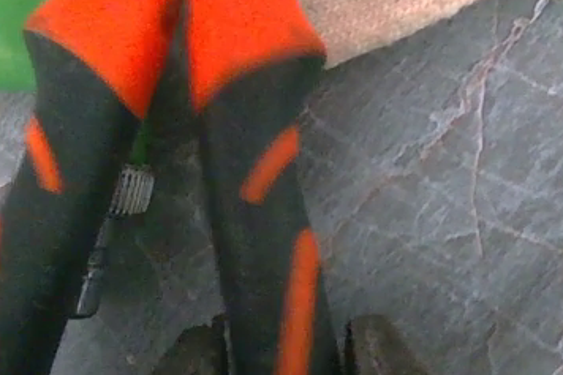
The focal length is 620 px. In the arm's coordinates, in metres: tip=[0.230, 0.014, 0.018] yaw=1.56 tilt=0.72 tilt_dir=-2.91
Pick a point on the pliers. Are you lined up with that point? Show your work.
Pliers: pixel (98, 32)
Going straight down, the gripper lands at: (271, 353)
Gap right in the image ≈ -0.015 m
Gap up in the image ≈ 0.042 m
Image right, in the arm's axes = (cos(yaw), sin(yaw)) = (cos(1.56), sin(1.56)) = (0.011, 1.000)
Image up, in the arm's axes = (-sin(yaw), cos(yaw)) = (-1.000, 0.011)
Move = gap right * image right + gap up * image up = -0.015 * (0.011, 1.000) + 0.042 * (-1.000, 0.011) = (-0.042, -0.015) m
New position = tip + move = (0.230, 0.014) + (-0.042, -0.015) = (0.188, -0.001) m
Distance to move = sqrt((-0.042)^2 + (-0.015)^2) = 0.045 m
Lined up (within 0.02 m)? 0.045 >= 0.02, so no
